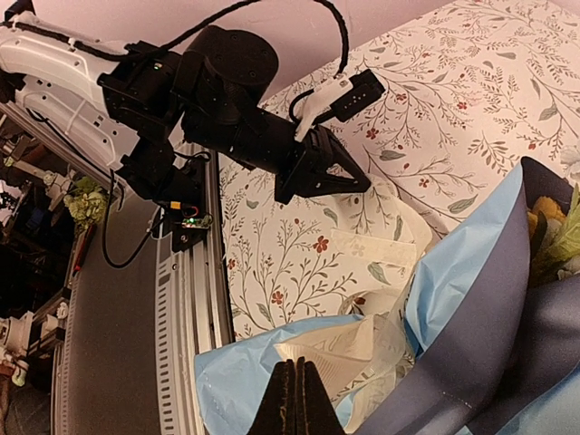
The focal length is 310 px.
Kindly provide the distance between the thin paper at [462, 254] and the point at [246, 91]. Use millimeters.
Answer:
187 mm
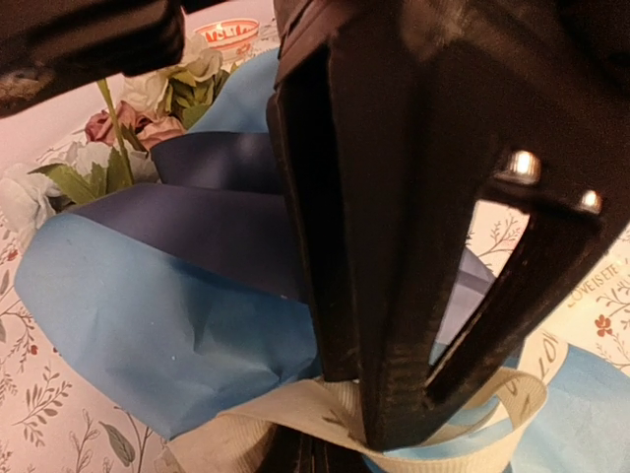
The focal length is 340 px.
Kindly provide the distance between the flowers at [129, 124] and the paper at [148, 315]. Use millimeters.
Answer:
155 mm
